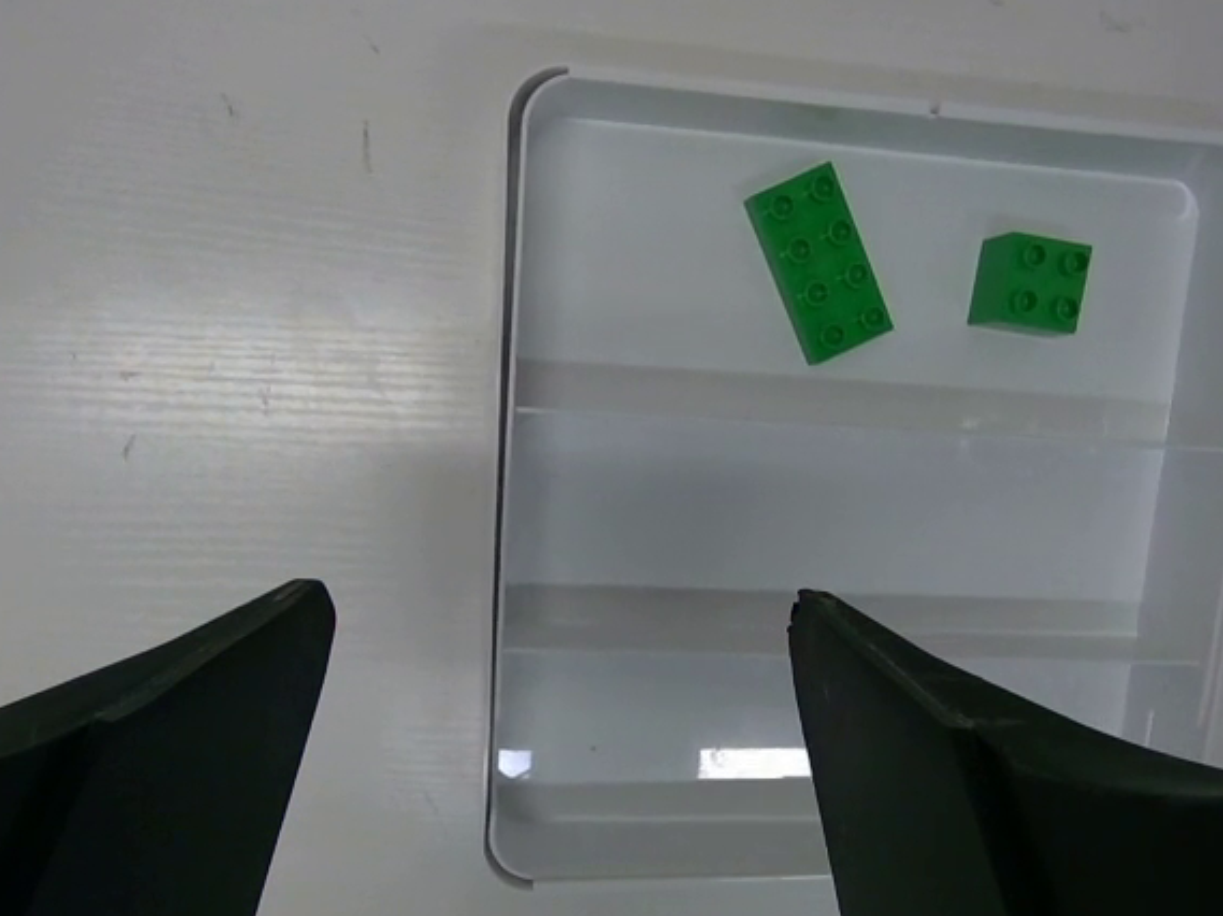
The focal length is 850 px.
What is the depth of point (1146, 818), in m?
0.055
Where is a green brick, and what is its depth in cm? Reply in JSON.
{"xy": [804, 222], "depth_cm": 29.4}
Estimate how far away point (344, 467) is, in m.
0.301
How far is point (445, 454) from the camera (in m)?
0.305
